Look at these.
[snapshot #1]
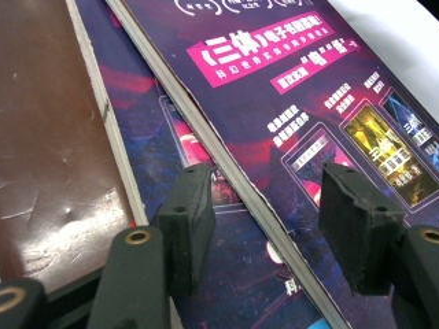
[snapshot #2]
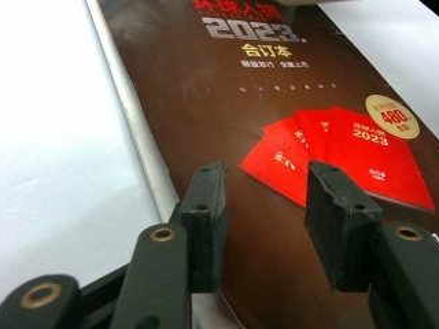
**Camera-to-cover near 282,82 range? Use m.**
~0.194 metres

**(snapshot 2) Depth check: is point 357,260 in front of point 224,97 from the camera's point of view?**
Yep

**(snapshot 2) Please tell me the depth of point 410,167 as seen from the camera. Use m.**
~0.179 metres

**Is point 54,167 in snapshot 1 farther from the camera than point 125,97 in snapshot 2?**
Nope

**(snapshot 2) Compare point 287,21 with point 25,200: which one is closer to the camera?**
Point 25,200

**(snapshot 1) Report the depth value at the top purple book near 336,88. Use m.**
~0.172 metres

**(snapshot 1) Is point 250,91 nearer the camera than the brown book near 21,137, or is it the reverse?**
The brown book near 21,137

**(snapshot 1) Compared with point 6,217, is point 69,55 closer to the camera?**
Nope

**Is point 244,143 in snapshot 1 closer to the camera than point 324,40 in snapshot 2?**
Yep

